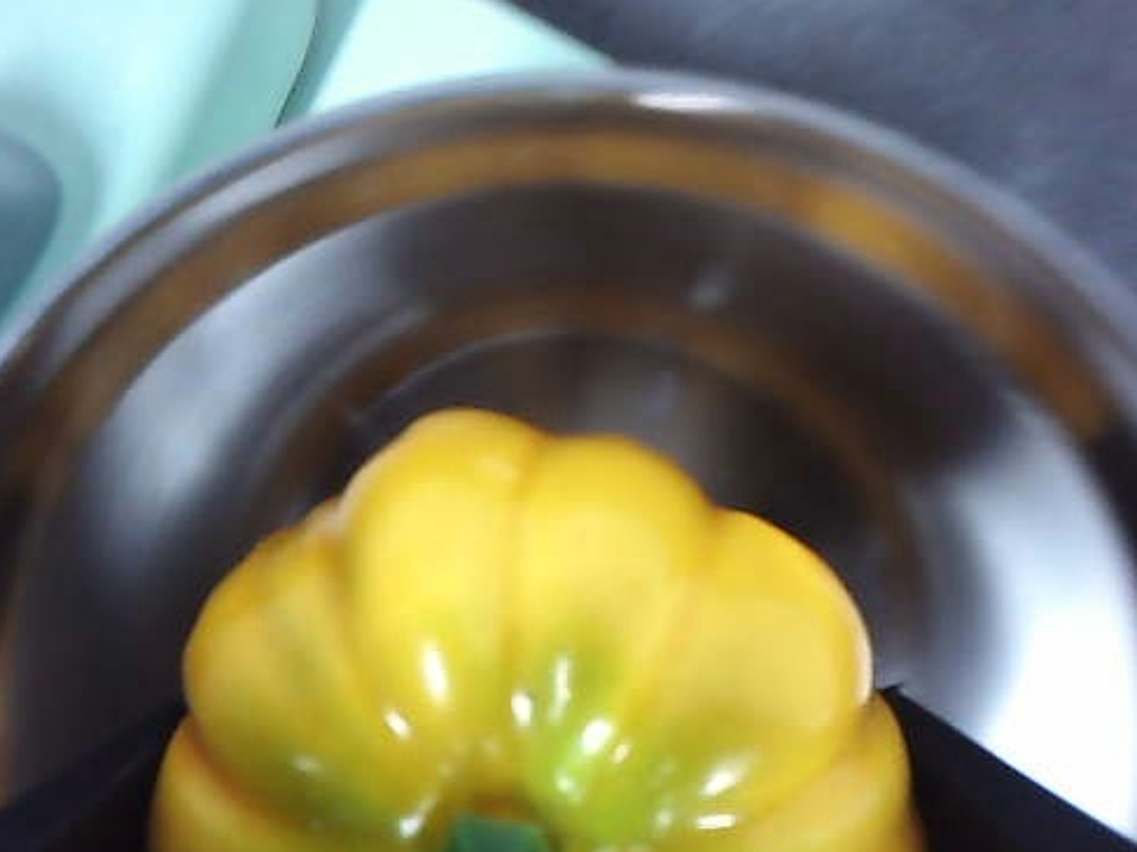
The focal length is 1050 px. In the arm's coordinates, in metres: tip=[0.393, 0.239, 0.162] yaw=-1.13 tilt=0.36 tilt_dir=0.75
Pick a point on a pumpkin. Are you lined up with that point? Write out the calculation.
Pumpkin: at (535, 790)
Going straight down, the gripper lands at: (538, 733)
Gap right in the image: about 0.003 m
Gap up in the image: about 0.004 m
Image right, in the arm's axes = (cos(yaw), sin(yaw)) = (cos(-1.13), sin(-1.13)) = (0.427, -0.904)
Image up, in the arm's axes = (-sin(yaw), cos(yaw)) = (0.904, 0.427)
Move = gap right * image right + gap up * image up = 0.003 * (0.427, -0.904) + 0.004 * (0.904, 0.427) = (0.005, -0.001) m
New position = tip + move = (0.393, 0.239) + (0.005, -0.001) = (0.398, 0.238) m
Length of the move = sqrt(0.005^2 + (-0.001)^2) = 0.005 m
Lined up (within 0.02 m)? 0.005 < 0.02, so yes
